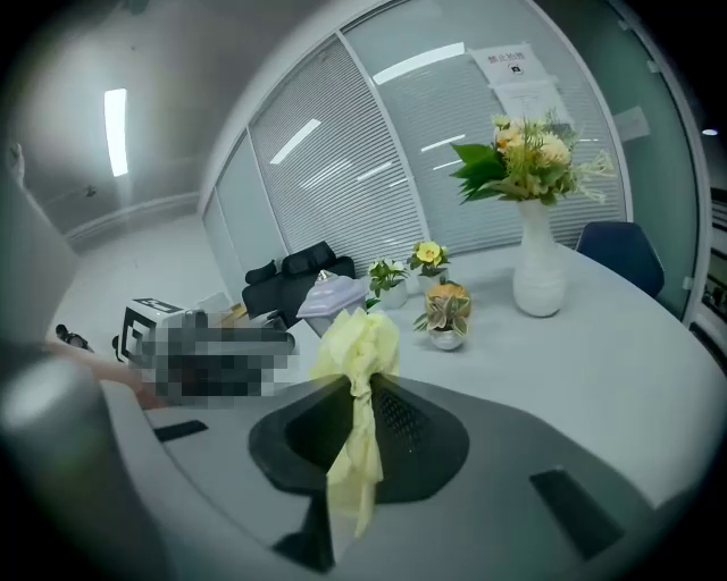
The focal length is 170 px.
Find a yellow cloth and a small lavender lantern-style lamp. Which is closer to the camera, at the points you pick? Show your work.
Yellow cloth: at (359, 345), depth ≈ 10.7 cm
Small lavender lantern-style lamp: at (334, 293), depth ≈ 16.6 cm
Depths: 10.7 < 16.6
Answer: yellow cloth
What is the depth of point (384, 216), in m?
0.898
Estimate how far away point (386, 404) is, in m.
0.084
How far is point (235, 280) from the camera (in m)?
2.290
